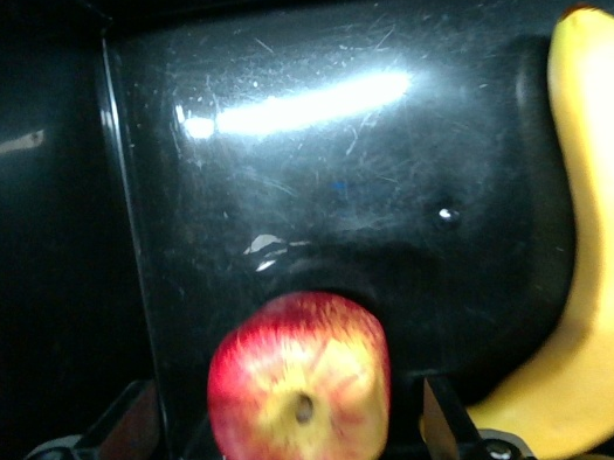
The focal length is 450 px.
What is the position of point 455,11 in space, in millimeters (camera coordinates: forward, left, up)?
(194, -66, 97)

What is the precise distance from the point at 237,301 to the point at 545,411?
0.465 ft

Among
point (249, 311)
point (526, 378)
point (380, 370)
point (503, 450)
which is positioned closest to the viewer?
point (503, 450)

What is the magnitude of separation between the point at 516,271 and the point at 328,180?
0.097 m

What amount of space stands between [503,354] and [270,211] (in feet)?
0.422

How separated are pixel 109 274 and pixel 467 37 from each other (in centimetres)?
19.1

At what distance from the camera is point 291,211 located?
213mm

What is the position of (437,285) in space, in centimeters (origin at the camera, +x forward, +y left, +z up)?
(21.1, -6.1, -2.6)

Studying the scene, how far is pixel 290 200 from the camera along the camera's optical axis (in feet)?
0.698

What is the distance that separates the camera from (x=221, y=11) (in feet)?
0.671

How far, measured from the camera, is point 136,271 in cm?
22.6

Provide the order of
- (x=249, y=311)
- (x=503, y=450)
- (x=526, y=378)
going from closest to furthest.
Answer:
1. (x=503, y=450)
2. (x=526, y=378)
3. (x=249, y=311)

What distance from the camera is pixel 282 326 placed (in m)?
0.166

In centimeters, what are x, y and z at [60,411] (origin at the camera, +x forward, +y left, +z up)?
(16.7, 8.9, -6.6)

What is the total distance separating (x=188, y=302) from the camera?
224 millimetres

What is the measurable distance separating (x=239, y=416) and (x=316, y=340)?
0.037m

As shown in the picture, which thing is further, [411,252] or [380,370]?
[411,252]

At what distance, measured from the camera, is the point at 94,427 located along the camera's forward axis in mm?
121

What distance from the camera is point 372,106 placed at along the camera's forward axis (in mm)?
203

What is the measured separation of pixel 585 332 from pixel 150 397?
16.6 cm

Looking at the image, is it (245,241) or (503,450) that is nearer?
(503,450)

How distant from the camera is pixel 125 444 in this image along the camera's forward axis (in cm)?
12.9

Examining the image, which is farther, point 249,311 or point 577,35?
point 249,311
